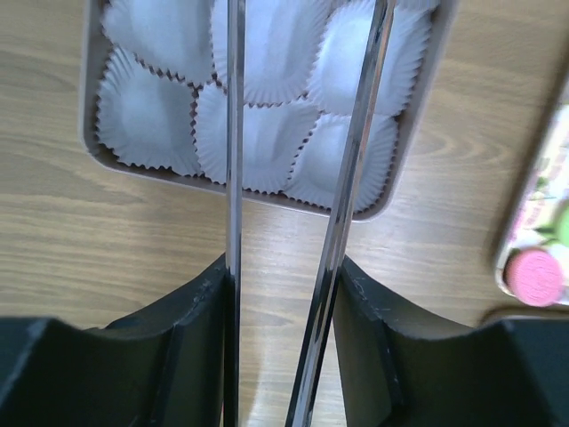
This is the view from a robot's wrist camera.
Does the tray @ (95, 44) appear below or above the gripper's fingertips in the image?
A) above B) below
A

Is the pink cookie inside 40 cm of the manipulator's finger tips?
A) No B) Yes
B

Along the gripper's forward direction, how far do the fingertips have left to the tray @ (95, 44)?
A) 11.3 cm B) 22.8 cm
A

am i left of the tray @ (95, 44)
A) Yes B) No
B

